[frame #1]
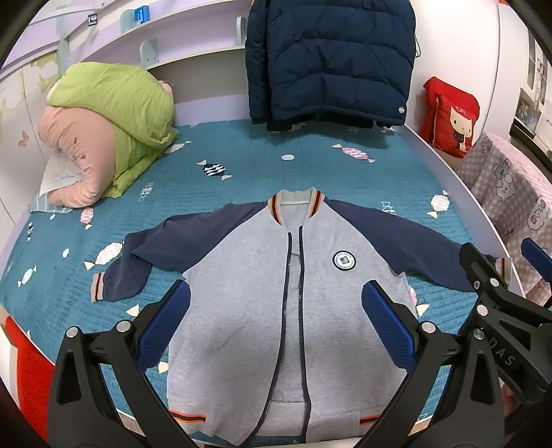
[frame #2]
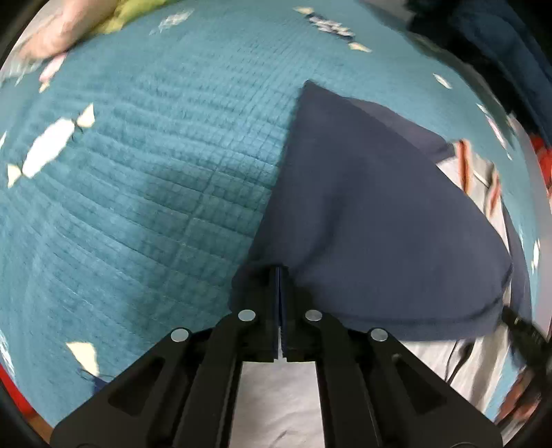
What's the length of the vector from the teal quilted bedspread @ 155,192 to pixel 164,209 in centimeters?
1.5 cm.

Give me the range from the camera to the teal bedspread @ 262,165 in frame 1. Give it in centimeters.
67.5 cm.

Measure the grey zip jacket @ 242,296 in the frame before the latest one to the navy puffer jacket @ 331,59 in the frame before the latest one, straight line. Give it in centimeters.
72.0 cm.

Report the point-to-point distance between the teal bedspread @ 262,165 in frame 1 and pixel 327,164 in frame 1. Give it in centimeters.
21.5 cm.

